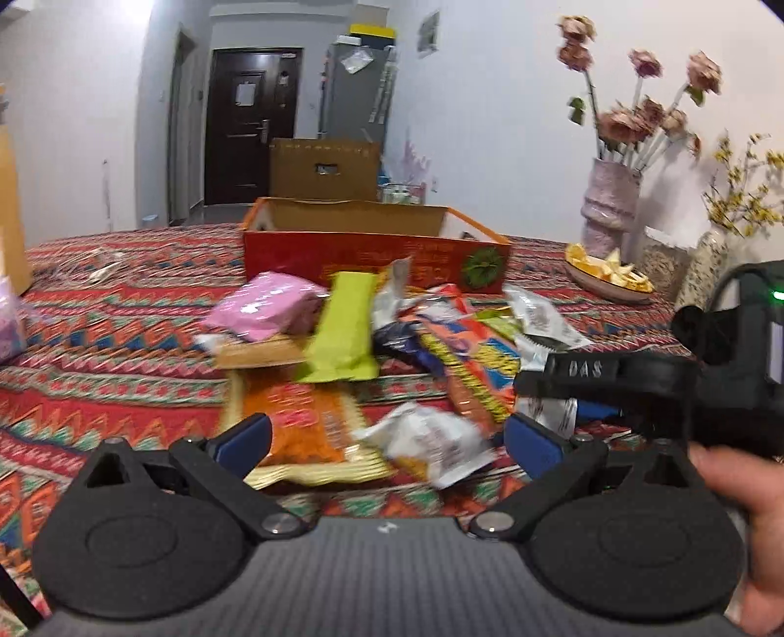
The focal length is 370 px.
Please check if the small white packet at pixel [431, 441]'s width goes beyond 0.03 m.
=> yes
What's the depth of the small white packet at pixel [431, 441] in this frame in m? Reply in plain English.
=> From where the picture was taken, the small white packet at pixel [431, 441] is about 0.19 m away.
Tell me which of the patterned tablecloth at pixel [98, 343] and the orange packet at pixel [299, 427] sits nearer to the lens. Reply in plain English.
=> In the comparison between the patterned tablecloth at pixel [98, 343] and the orange packet at pixel [299, 427], the closer to the camera is the orange packet.
